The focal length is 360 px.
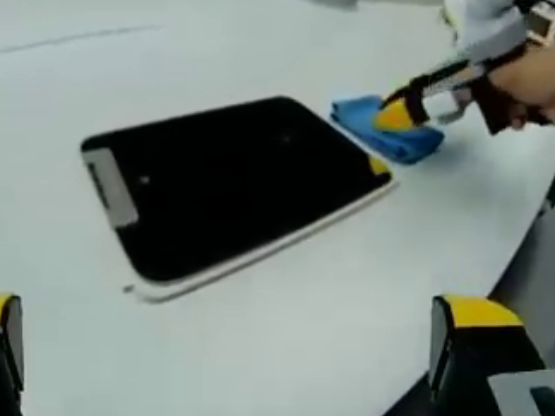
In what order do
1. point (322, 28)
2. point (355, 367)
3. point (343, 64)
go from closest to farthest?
point (355, 367) < point (343, 64) < point (322, 28)

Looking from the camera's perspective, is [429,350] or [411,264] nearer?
[429,350]

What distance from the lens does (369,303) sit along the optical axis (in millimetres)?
224

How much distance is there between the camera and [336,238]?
25.9 cm

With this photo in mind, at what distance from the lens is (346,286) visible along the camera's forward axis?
23.1cm

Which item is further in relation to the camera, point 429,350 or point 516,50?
point 516,50

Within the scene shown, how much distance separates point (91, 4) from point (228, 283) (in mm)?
684

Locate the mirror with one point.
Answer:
[226,184]

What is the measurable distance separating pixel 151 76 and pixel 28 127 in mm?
165

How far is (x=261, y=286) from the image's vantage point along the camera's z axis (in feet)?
0.72

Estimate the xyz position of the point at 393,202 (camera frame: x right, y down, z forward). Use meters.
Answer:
(0.099, -0.002, 0.301)

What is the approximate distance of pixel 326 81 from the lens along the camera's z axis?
0.46 m

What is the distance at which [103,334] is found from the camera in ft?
0.56

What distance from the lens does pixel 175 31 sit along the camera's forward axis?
51.2 cm

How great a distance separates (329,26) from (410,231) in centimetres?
55.7

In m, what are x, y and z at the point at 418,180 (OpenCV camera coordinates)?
(0.136, -0.021, 0.331)

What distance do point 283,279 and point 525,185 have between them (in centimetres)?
33.2

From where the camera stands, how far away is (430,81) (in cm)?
32.5

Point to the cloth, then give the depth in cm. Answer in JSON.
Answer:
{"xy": [408, 144], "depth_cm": 35.0}
